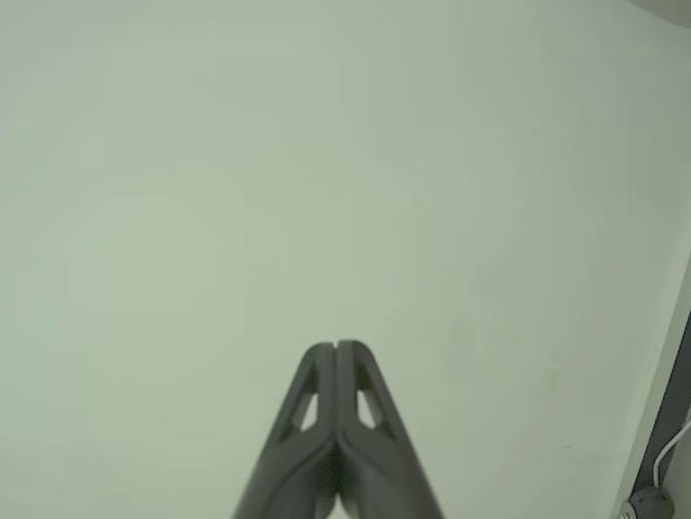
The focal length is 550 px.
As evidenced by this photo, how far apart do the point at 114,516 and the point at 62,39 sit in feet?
2.028

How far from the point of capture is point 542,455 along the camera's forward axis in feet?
2.428

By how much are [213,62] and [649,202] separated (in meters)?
0.462

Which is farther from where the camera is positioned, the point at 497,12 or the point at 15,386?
the point at 15,386

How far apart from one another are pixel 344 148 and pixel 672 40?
1.036 feet

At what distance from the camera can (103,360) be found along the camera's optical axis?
64.2 centimetres

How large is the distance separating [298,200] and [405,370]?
0.251 metres

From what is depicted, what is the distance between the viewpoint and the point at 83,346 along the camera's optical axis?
0.634 m

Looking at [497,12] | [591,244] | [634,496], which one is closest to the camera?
[497,12]

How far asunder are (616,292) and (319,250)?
34.1 centimetres

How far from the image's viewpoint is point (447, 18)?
52.3 centimetres

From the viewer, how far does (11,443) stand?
0.686m

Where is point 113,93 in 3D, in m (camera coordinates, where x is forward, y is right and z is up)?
(0.526, -0.218, 0.155)

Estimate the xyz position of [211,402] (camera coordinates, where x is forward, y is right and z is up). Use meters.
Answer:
(0.676, -0.169, -0.180)

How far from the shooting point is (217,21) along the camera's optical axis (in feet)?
1.671

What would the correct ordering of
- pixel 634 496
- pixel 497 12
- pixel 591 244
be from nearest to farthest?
pixel 497 12, pixel 591 244, pixel 634 496

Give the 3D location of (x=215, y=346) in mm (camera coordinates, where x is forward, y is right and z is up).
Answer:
(645, -154, -104)

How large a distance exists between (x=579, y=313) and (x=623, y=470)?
0.861 feet

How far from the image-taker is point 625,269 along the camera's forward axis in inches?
24.90

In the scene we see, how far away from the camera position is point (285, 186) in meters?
0.575

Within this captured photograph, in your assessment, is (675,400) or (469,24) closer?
(469,24)

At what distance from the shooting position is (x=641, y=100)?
56.0 cm
